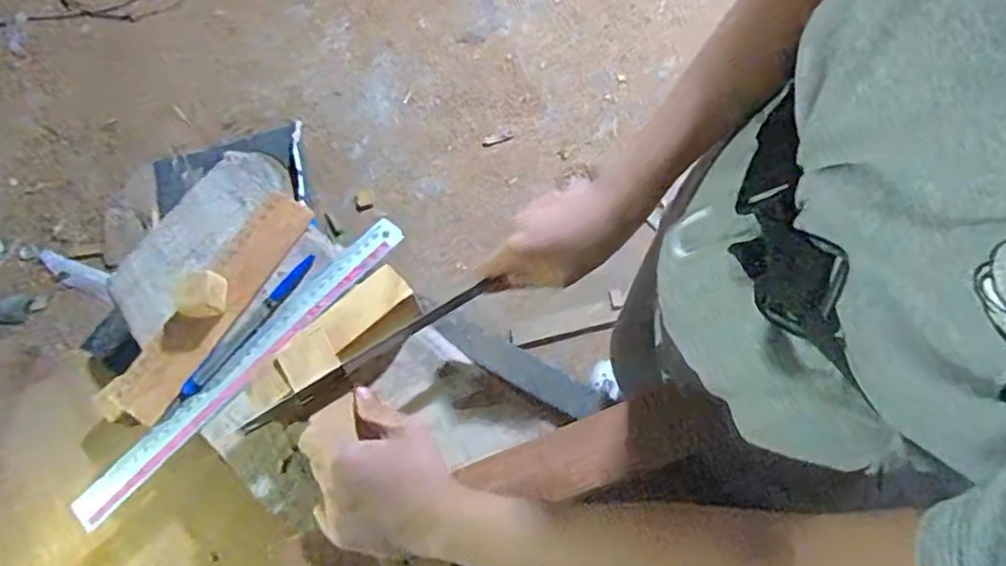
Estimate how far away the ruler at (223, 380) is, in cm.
50.7
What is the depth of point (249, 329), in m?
0.508
